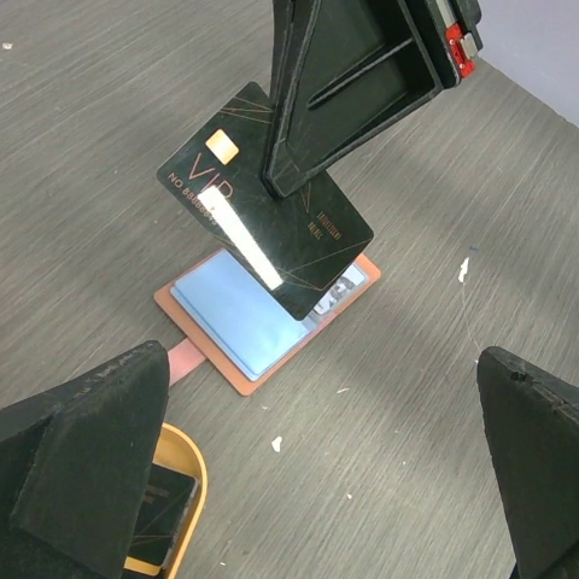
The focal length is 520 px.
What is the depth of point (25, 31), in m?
0.47
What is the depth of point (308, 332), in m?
0.41
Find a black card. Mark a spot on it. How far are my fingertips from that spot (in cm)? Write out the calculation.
Where the fingertips would meet: at (321, 355), depth ~ 14.9 cm
Black card: at (297, 238), depth ~ 21.5 cm
Ahead = object depth - fingertip depth = 21.5 - 14.9 = 6.6 cm
Right of the fingertips ~ -1.1 cm
Down from the fingertips ~ -4.0 cm
Total distance = sqrt(ahead**2 + right**2 + down**2) = sqrt(6.6**2 + (-1.1)**2 + (-4.0)**2) = 7.8 cm
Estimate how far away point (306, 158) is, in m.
0.21
